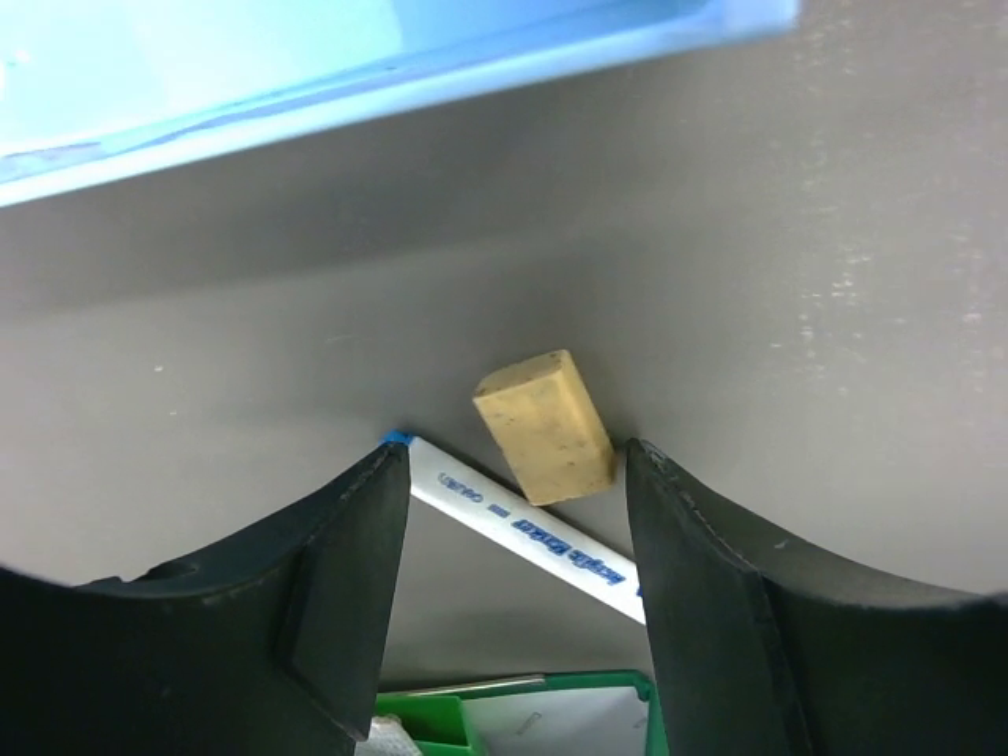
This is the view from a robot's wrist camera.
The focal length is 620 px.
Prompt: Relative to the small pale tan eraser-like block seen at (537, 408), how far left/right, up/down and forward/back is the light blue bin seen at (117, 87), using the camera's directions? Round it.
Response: 0.09 meters to the left, 0.07 meters up and 0.01 meters back

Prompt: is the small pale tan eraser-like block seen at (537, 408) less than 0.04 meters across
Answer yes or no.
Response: Yes

